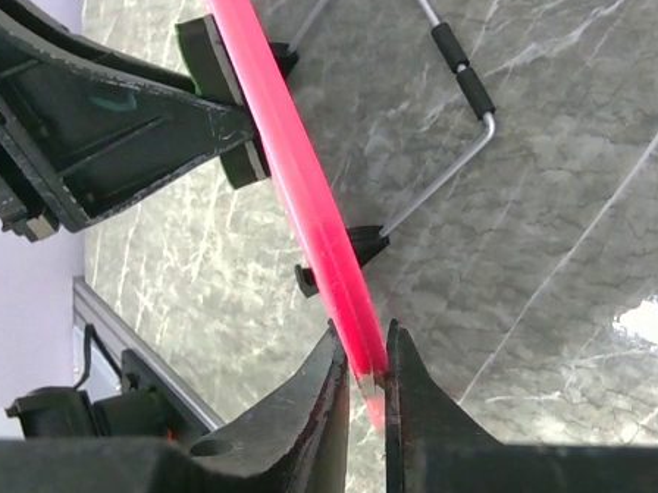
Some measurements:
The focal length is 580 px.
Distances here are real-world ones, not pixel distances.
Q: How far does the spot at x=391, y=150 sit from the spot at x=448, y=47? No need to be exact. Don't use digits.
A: seven centimetres
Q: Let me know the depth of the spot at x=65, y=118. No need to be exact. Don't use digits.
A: twenty-three centimetres
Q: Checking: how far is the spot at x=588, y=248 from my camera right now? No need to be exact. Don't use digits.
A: twenty-five centimetres
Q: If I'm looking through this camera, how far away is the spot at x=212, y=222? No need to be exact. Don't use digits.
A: fifty-two centimetres
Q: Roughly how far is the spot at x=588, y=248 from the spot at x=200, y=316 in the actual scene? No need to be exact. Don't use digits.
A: thirty-nine centimetres
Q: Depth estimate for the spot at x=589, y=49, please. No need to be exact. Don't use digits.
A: twenty-four centimetres
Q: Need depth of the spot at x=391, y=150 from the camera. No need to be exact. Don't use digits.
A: thirty-four centimetres
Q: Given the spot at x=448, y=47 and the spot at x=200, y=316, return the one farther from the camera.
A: the spot at x=200, y=316
